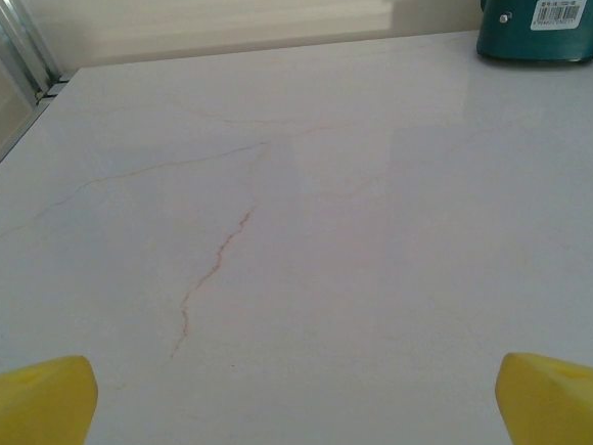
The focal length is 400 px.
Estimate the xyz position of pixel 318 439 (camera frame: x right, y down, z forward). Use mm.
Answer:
(8, 82, 151)

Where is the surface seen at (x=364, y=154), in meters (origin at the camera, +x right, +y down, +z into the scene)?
(0.044, -0.044, 0.264)

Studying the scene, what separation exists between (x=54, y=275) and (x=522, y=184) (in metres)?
0.270

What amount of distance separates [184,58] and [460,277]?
338 mm

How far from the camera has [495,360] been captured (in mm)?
164

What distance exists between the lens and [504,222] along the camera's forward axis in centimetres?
21.3

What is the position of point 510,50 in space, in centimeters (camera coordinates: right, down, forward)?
(16.3, -13.1, 30.7)

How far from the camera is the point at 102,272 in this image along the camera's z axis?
21.9 centimetres

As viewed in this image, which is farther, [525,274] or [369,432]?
[525,274]

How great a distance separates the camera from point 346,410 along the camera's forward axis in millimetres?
157

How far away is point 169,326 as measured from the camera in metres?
0.192

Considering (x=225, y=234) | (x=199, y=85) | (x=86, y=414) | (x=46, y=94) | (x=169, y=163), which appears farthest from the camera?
(x=46, y=94)

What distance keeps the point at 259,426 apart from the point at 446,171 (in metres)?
0.177

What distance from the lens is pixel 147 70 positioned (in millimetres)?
391

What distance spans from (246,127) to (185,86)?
9.8 cm

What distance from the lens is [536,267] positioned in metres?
0.193

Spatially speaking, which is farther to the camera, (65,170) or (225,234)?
(65,170)

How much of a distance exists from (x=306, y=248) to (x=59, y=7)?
38.3 cm

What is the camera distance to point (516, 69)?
0.316 meters

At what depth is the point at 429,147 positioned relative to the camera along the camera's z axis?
0.859 feet

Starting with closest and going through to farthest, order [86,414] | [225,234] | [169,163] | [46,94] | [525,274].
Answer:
[86,414] → [525,274] → [225,234] → [169,163] → [46,94]

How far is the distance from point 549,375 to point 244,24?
41.0 cm

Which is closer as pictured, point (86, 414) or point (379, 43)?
point (86, 414)
